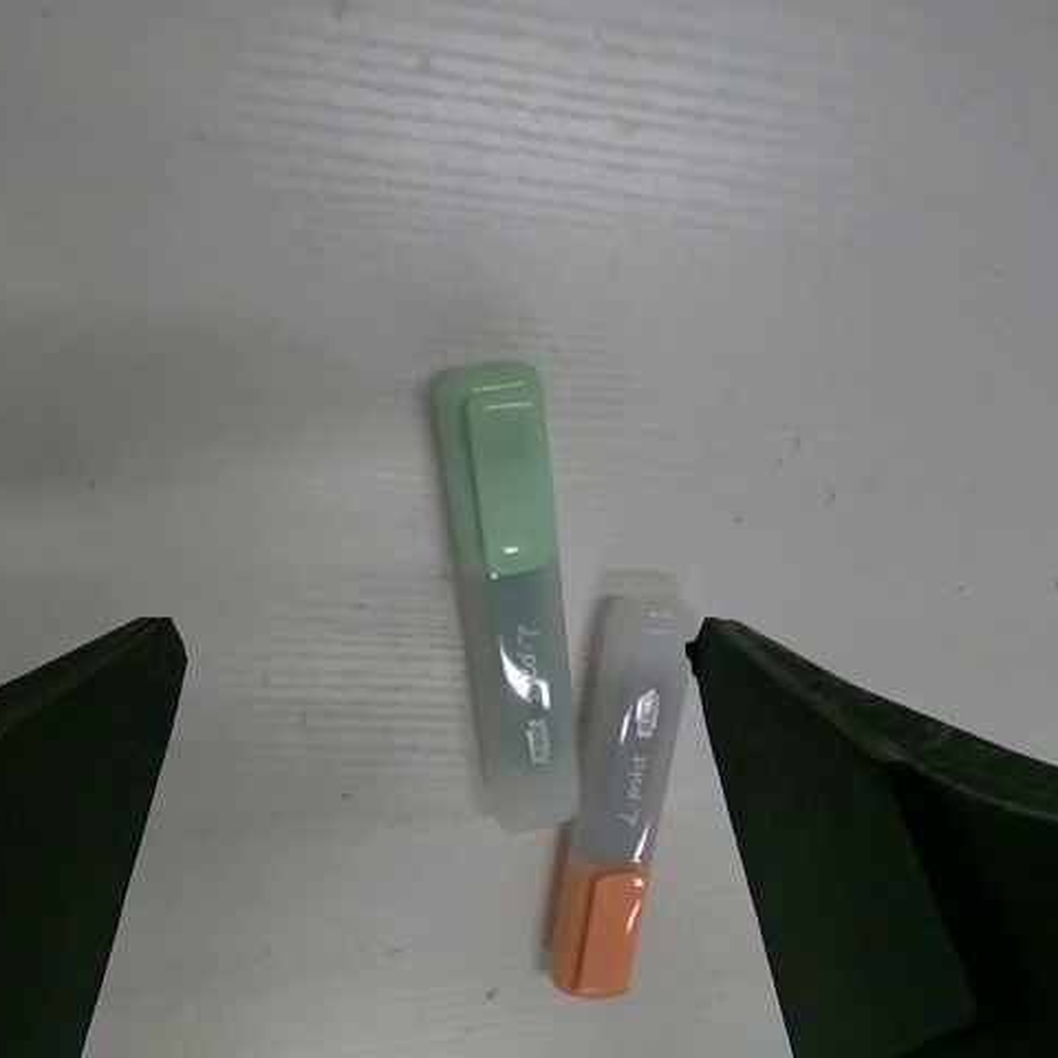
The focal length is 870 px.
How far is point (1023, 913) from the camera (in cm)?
6.4
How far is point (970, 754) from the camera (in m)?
0.09
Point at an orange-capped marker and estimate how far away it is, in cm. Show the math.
Pixel: (618, 823)
Edges: (580, 781), (665, 794)
Apparent span = √((665 − 580)² + (794 − 781)²) = 86 px
Physical span ≈ 2.2 cm
Depth = focal length × physical span ÷ apparent span = 870 × 2.2 ÷ 86 = 22.3 cm
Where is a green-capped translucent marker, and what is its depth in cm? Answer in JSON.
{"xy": [508, 598], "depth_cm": 19.7}
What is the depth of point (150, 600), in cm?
19.3
